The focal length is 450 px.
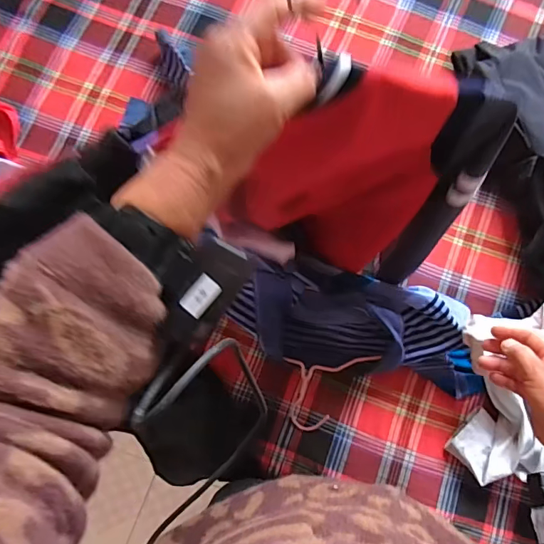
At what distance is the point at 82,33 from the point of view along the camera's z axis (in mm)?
838

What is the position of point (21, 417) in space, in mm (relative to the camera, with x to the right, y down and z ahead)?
(-124, 76, 249)

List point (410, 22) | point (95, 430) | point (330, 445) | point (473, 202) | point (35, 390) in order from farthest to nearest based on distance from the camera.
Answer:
point (410, 22) → point (473, 202) → point (330, 445) → point (95, 430) → point (35, 390)

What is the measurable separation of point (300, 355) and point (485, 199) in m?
0.395

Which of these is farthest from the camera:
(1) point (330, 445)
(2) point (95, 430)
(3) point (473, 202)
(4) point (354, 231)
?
(3) point (473, 202)

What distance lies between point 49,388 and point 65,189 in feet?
0.626

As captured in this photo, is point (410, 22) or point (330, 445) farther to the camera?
point (410, 22)

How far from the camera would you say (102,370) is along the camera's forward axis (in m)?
0.273

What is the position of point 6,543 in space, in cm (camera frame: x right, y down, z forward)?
(-11.0, 11.6, 20.4)

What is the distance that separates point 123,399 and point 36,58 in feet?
2.432

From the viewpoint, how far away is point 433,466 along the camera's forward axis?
61.9 cm

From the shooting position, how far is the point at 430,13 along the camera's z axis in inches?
30.80

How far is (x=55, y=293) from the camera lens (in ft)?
0.878

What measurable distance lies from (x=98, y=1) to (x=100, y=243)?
2.421 ft

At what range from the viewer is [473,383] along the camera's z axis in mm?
636

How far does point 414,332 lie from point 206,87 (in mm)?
450

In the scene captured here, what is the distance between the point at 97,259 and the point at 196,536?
0.266m

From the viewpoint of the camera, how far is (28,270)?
0.274 m

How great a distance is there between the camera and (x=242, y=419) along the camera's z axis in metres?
0.663

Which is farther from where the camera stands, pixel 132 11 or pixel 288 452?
pixel 132 11

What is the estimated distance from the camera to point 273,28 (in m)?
0.300

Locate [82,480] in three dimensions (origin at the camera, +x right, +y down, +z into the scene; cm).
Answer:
(-10.6, 12.1, 27.2)
